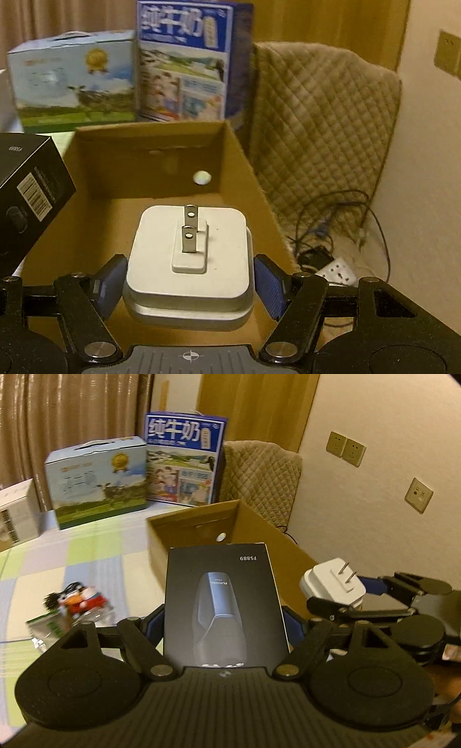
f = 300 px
[INFO] deeper object, the empty cardboard box at [158, 153] vs the white plug at [188, 264]: The empty cardboard box.
[INFO] the surface at [276, 17] distance from viewpoint: 62 centimeters.
[INFO] farther from viewpoint the surface at [70, 318] vs the surface at [222, 81]: The surface at [222, 81].
[INFO] farther item, the surface at [349, 236] vs the surface at [272, 20]: The surface at [349, 236].
